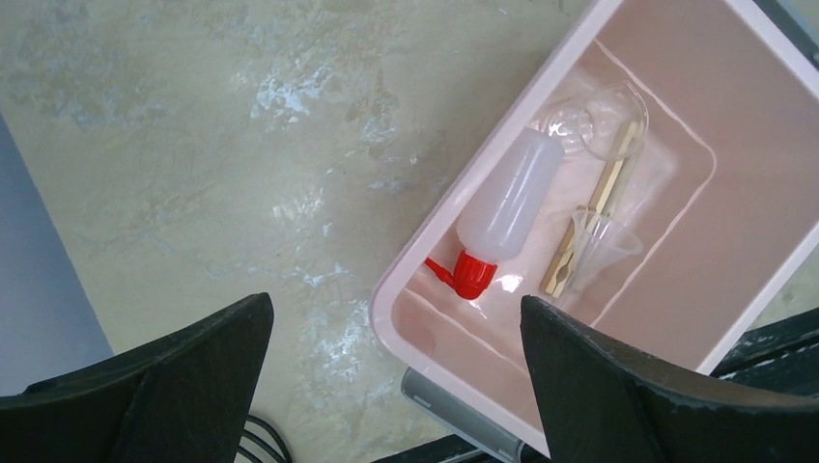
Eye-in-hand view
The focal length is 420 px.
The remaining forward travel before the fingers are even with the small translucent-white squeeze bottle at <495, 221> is fifteen centimetres.
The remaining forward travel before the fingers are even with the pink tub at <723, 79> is nineteen centimetres.
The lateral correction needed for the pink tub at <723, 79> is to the right.
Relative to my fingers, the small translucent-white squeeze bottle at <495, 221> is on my right.
